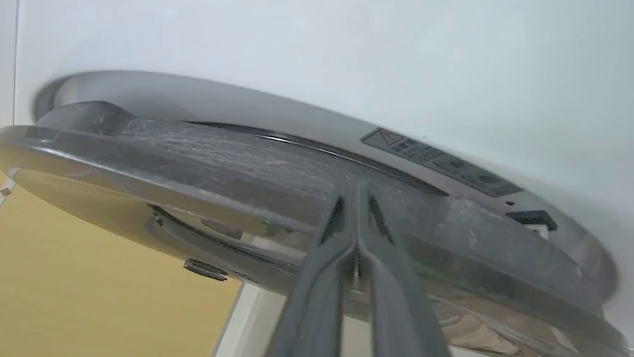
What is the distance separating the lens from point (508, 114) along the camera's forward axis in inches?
3.69

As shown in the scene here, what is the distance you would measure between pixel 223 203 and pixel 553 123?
99 millimetres

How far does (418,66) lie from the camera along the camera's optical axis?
90 millimetres

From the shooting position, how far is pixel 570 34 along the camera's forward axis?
6.8 cm

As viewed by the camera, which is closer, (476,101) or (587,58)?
(587,58)

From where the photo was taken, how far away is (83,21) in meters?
0.129

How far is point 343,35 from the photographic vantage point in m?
0.090

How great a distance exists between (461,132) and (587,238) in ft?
0.304

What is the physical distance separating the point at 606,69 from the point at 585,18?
1.6 centimetres

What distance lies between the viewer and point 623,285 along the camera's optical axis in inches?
7.17

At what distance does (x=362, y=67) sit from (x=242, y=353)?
1.204m

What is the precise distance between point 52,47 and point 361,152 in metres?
0.138

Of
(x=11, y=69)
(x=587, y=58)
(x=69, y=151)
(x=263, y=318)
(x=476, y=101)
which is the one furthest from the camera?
(x=263, y=318)

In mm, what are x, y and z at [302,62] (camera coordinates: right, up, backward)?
(-4, 35, -105)

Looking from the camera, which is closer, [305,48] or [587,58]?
[587,58]

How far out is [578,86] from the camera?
0.253 ft

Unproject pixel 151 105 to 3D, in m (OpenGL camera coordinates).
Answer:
(-0.074, 0.033, -0.163)

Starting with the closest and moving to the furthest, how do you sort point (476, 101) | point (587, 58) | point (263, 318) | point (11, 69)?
point (587, 58) < point (476, 101) < point (11, 69) < point (263, 318)

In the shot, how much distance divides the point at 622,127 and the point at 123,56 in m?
0.168

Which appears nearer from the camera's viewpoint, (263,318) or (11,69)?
(11,69)

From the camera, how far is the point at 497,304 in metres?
0.113

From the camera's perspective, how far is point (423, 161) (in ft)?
0.421

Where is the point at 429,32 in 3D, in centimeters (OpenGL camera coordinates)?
(2.6, 3.4, -7.9)
